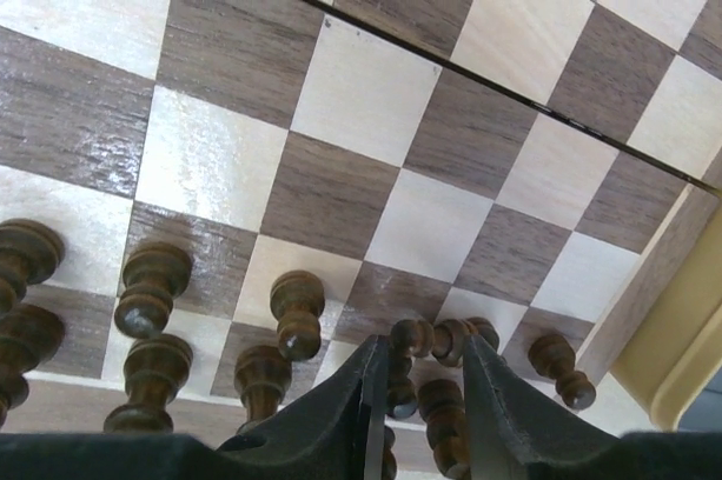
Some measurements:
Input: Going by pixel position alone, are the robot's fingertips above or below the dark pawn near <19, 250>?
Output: Below
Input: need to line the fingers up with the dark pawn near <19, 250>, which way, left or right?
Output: Left
